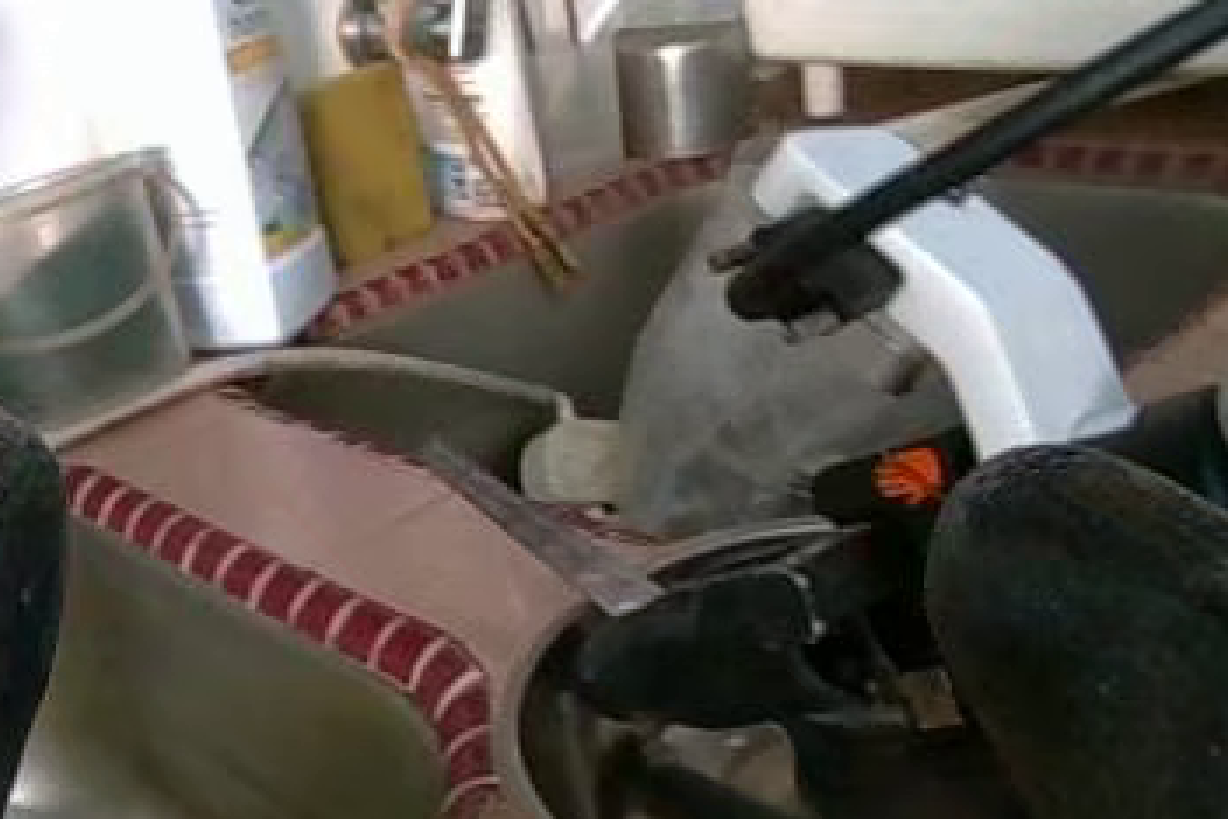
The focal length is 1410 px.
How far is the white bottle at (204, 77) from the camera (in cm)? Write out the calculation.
Physical size ~ 8.3 cm
Opposite edges: (94, 97), (284, 64)
Size in the image = sqrt((284 - 94)**2 + (97 - 64)**2) = 193 px
Distance = focal length * physical size / size in the image = 1410 * 8.3 / 193 = 60.6 cm
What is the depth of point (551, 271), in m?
0.750
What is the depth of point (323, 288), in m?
0.656
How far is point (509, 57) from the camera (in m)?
0.730
